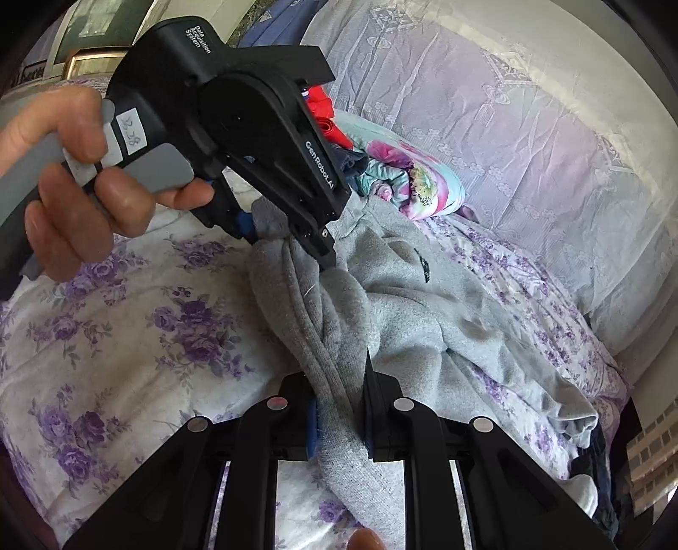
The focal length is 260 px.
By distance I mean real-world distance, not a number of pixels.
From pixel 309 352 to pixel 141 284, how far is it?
0.130 meters

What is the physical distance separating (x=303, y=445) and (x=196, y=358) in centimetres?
9.5

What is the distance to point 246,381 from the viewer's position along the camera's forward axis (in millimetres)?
135

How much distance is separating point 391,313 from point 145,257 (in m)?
0.202

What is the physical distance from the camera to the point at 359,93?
0.760 m

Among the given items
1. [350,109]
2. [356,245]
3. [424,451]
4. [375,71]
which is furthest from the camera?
[350,109]

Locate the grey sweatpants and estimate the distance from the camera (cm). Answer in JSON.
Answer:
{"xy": [423, 313], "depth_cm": 23.4}

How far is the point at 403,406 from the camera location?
7.7 centimetres

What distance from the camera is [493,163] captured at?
2.115ft

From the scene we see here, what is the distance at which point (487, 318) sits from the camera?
396 millimetres

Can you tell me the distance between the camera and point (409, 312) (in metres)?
0.223

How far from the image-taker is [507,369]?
297mm

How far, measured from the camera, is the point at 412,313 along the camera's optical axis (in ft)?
0.739

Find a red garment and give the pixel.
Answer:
(326, 118)

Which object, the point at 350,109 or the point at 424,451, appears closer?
the point at 424,451

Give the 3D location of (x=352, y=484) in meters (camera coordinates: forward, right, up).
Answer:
(0.098, 0.006, -0.092)

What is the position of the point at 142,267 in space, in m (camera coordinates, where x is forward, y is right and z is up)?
(0.149, -0.142, 0.015)

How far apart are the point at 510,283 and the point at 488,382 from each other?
437mm

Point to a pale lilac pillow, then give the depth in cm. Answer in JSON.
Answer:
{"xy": [487, 105], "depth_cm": 57.4}

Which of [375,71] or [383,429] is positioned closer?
[383,429]
